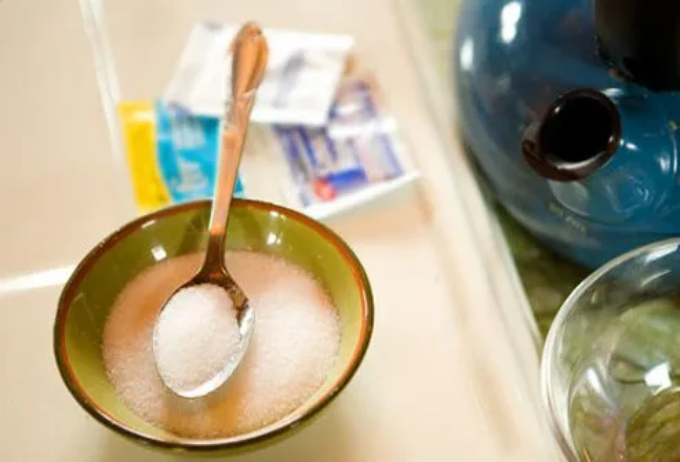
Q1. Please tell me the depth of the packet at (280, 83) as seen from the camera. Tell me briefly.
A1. Roughly 0.625 meters.

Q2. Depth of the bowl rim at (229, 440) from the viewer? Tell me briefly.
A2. 0.450 meters.

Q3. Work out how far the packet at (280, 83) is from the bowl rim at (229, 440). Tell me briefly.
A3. Looks like 0.216 meters.

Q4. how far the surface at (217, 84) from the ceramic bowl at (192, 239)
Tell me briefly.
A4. roughly 0.116 meters

